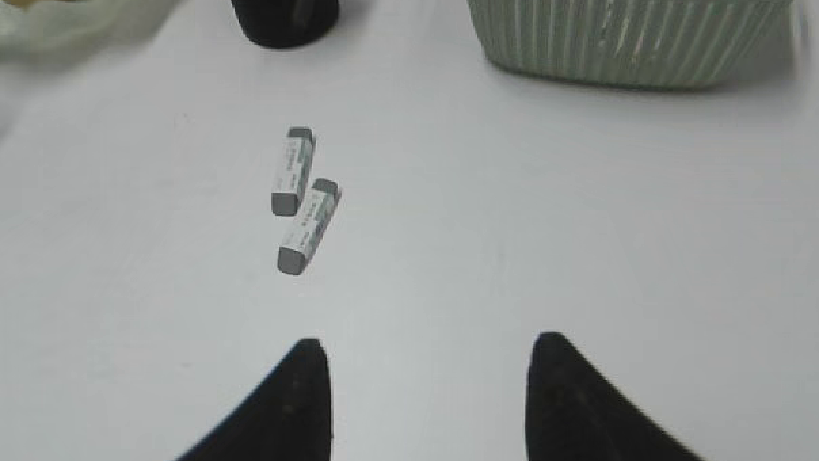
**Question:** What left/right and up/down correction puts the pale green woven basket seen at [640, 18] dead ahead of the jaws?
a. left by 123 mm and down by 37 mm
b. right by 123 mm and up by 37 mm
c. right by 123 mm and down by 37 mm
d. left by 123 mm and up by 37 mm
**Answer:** b

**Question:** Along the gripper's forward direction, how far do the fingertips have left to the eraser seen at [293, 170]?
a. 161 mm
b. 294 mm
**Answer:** b

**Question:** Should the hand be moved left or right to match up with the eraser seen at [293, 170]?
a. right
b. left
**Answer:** b

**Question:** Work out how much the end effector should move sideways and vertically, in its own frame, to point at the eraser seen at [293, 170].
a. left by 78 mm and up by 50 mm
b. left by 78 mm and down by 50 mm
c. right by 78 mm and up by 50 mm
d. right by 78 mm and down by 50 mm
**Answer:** b

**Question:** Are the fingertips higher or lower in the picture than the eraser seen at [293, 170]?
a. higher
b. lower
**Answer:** b

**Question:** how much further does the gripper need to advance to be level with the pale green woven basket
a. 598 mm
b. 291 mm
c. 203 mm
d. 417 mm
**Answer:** b

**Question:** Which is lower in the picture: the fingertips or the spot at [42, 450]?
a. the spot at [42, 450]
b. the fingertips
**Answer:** a

